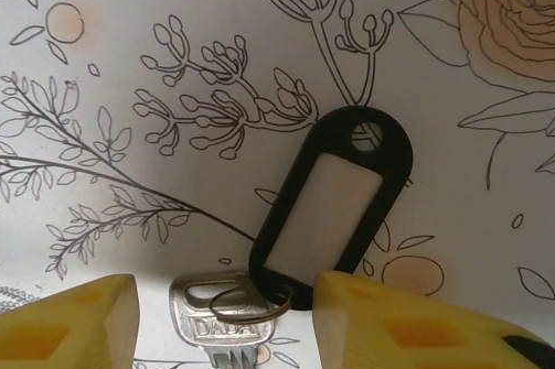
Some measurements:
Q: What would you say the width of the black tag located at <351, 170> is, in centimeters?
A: 2.2 cm wide.
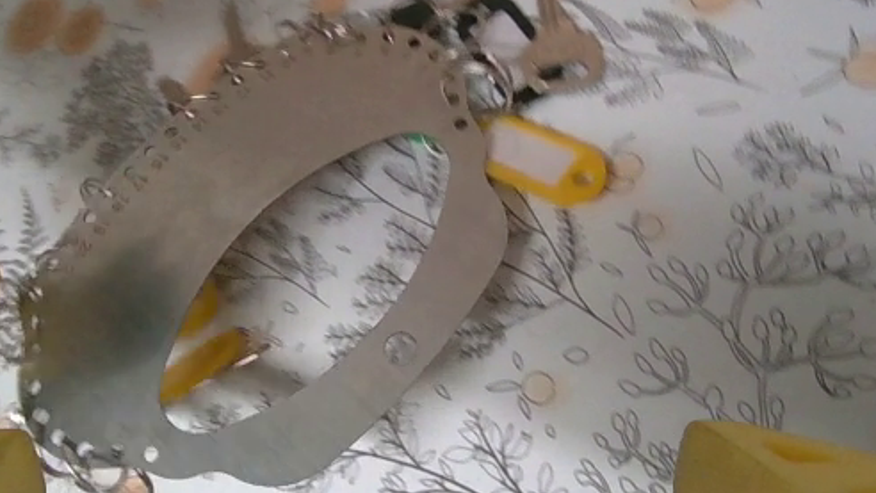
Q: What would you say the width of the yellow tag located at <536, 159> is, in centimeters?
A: 2.1 cm wide.
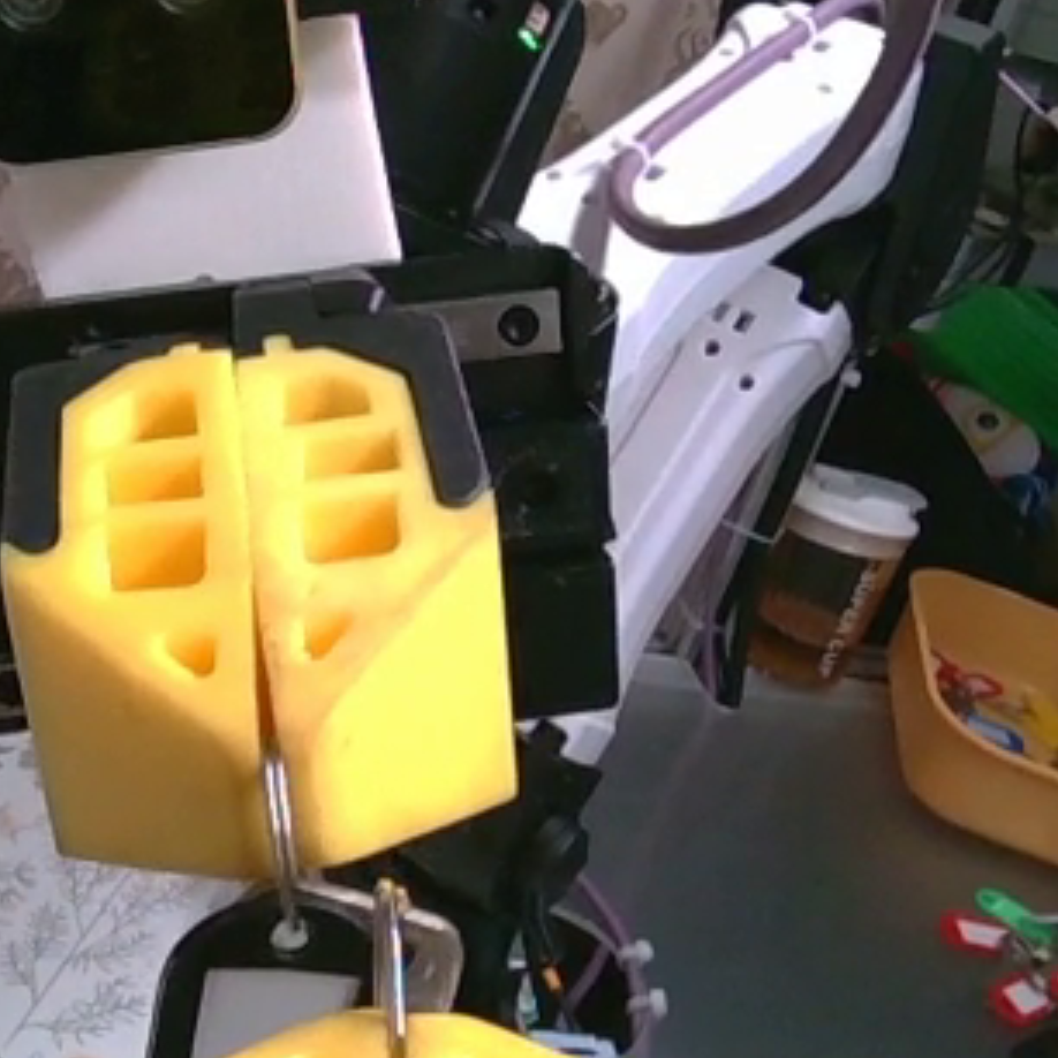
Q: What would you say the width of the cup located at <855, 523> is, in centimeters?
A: 8.1 cm wide.
